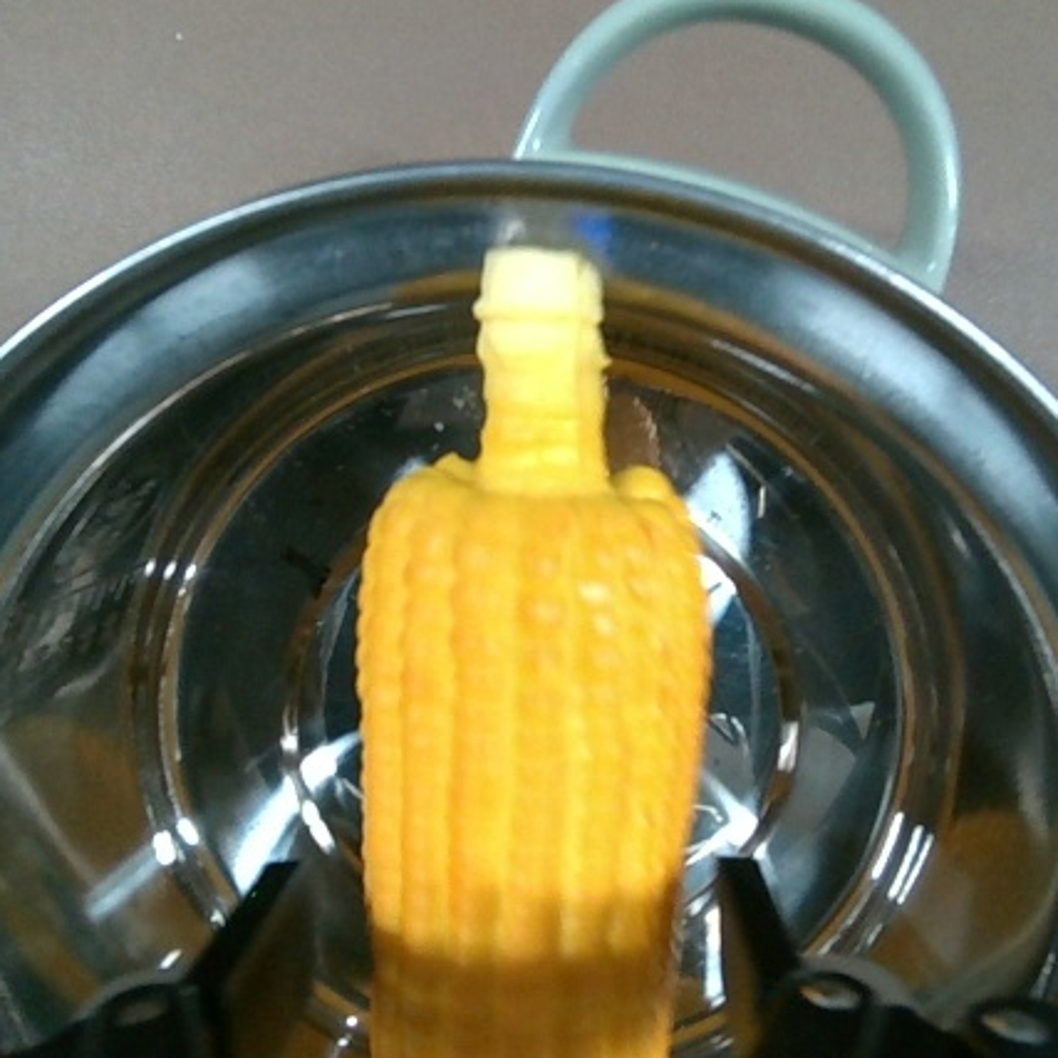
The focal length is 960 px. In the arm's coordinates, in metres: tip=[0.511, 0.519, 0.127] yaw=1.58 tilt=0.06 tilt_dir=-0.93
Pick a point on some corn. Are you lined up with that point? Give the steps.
Corn: pixel (529, 764)
Spot straight below the gripper: (515, 890)
Error right in the image ≈ 0.003 m
Error up in the image ≈ 0.028 m
Image right, in the arm's axes = (cos(yaw), sin(yaw)) = (cos(1.58), sin(1.58)) = (-0.009, 1.000)
Image up, in the arm's axes = (-sin(yaw), cos(yaw)) = (-1.000, -0.009)
Move = error right · image right + error up · image up = 0.003 · (-0.009, 1.000) + 0.028 · (-1.000, -0.009) = (-0.028, 0.003) m
Target = tip + move = (0.511, 0.519) + (-0.028, 0.003) = (0.483, 0.522) m
Length of the move = √((-0.028)² + 0.003²) = 0.028 m
Lined up (within 0.02 m)? 0.028 ≥ 0.02, so no
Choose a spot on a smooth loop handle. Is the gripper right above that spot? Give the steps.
Smooth loop handle: pixel (749, 80)
Spot straight below the gripper: (515, 890)
Error right in the image ≈ 0.054 m
Error up in the image ≈ 0.168 m
Image right, in the arm's axes = (cos(yaw), sin(yaw)) = (cos(1.58), sin(1.58)) = (-0.009, 1.000)
Image up, in the arm's axes = (-sin(yaw), cos(yaw)) = (-1.000, -0.009)
Move = error right · image right + error up · image up = 0.054 · (-0.009, 1.000) + 0.168 · (-1.000, -0.009) = (-0.168, 0.052) m
Target = tip + move = (0.511, 0.519) + (-0.168, 0.052) = (0.343, 0.571) m
Length of the move = √((-0.168)² + 0.052²) = 0.176 m
Lined up (within 0.02 m)? 0.176 ≥ 0.02, so no
